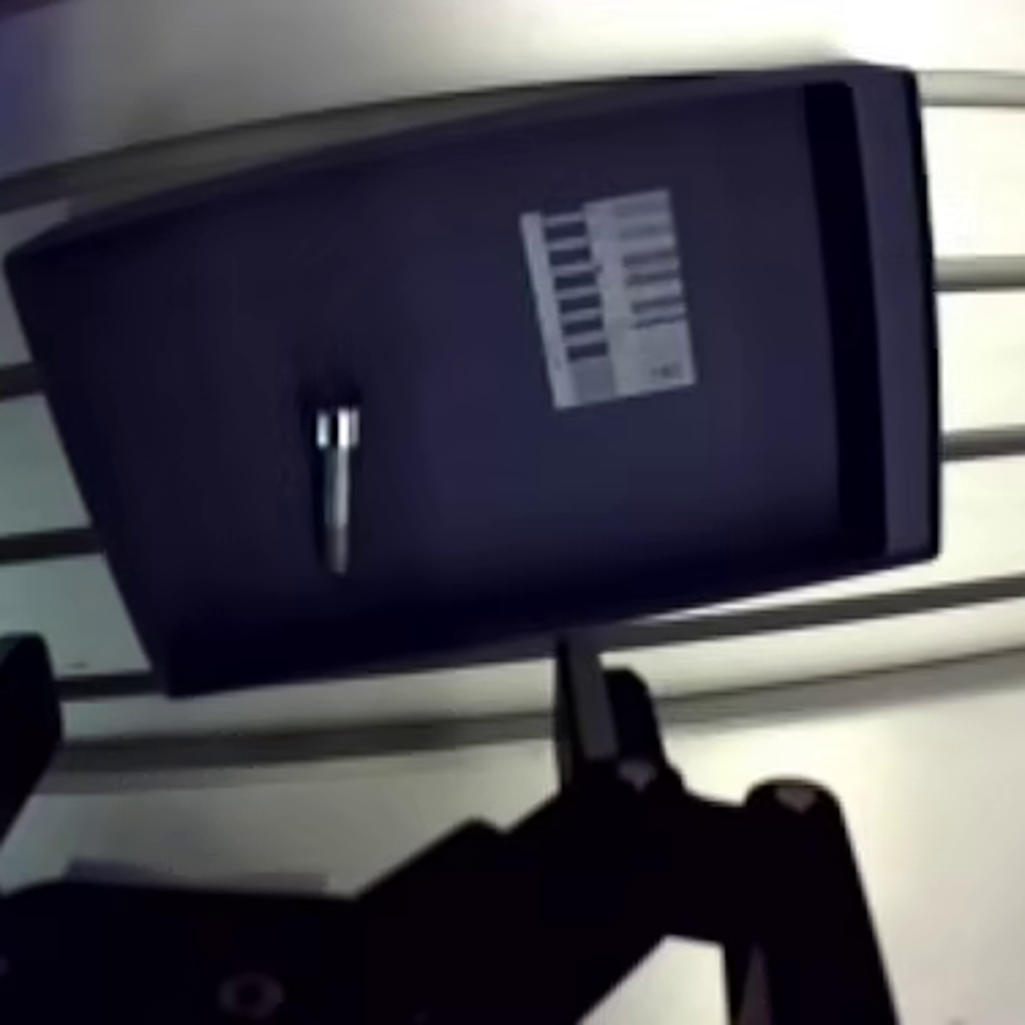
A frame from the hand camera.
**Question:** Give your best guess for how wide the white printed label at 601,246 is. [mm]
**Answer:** 36 mm

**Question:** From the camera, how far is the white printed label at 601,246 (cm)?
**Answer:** 24.0 cm

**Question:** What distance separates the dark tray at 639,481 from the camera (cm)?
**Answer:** 26.9 cm

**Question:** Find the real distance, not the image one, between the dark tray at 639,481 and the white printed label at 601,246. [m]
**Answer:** 0.062 m

